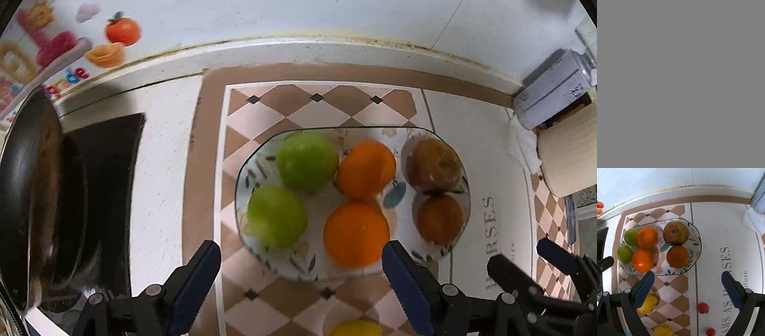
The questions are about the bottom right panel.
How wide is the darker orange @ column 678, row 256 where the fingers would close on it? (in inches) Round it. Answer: It measures about 2 inches.
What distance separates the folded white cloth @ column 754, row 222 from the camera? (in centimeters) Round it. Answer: Somewhere near 25 centimeters.
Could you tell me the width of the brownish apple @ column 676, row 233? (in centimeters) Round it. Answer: 6 centimeters wide.
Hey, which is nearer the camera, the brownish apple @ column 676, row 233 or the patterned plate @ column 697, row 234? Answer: Looks like the brownish apple.
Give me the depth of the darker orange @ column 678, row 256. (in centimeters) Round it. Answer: 19 centimeters from the camera.
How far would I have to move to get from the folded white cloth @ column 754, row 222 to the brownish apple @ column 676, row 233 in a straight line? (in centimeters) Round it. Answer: Best guess: 27 centimeters.
